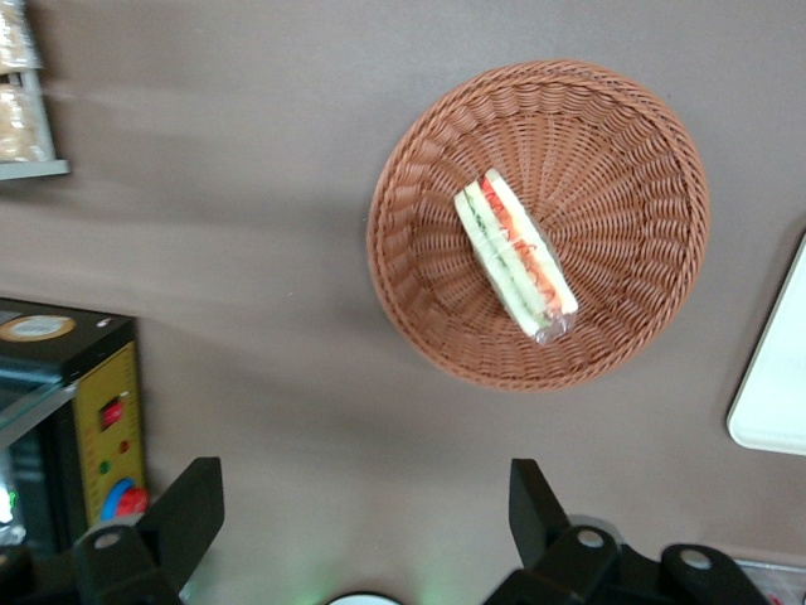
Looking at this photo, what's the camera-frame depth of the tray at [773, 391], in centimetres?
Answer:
around 52 cm
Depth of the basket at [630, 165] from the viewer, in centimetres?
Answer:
around 44 cm
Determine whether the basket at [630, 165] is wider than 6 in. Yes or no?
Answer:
yes
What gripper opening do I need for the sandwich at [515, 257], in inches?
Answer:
around 2 in
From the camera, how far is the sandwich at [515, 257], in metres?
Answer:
around 0.40 m
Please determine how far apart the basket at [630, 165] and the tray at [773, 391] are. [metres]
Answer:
around 0.30 m
